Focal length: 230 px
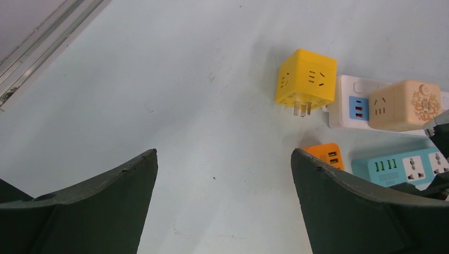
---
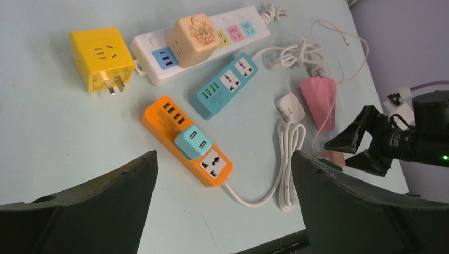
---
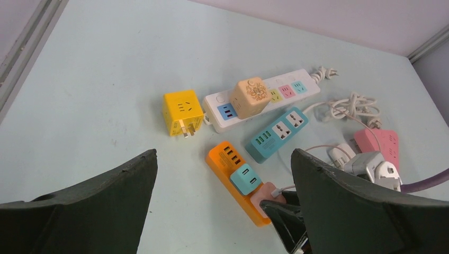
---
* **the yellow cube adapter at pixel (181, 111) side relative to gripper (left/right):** left
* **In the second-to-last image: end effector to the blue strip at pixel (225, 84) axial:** 9.4 inches
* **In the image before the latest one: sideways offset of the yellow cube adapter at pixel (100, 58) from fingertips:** 6.1 inches left
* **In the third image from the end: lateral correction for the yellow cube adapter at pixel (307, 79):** right
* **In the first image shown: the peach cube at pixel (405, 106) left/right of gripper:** right
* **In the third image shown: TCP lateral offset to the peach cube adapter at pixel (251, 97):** 1.9 inches right
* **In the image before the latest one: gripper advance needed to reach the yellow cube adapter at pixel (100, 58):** 6.5 inches
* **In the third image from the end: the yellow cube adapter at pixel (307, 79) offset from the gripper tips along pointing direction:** 5.7 inches
